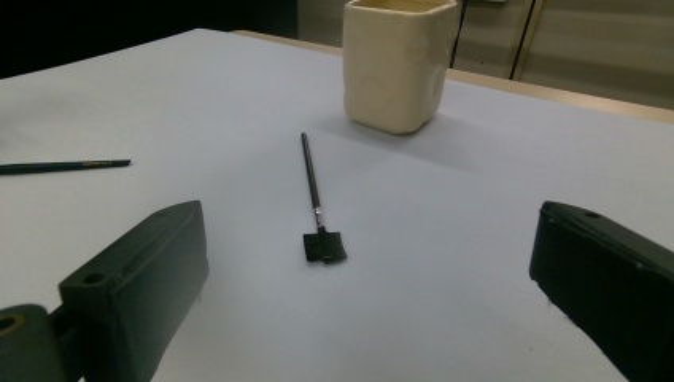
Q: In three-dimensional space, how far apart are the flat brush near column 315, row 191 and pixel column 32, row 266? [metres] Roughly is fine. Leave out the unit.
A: 0.19
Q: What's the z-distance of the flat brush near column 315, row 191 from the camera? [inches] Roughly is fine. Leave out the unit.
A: 10
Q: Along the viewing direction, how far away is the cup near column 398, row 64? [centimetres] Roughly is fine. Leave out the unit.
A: 29
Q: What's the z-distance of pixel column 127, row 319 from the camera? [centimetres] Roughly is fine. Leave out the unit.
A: 6
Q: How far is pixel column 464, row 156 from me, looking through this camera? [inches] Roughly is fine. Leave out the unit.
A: 12
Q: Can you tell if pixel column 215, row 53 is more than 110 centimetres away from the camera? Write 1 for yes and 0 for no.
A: 0
